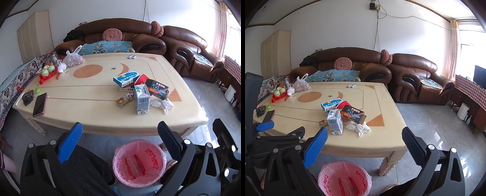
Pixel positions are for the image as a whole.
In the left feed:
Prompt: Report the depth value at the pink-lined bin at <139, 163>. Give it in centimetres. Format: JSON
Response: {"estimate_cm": 53.1}

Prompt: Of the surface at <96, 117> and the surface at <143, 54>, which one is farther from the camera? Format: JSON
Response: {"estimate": "surface at <143, 54>"}

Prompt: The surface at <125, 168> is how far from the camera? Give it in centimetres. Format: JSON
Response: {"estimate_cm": 46.9}

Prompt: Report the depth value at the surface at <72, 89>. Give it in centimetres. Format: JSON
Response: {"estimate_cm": 43.1}

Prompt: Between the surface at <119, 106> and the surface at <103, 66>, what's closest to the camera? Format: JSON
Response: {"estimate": "surface at <119, 106>"}

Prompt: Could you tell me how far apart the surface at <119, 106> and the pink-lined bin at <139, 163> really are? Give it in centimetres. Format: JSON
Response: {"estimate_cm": 50.0}

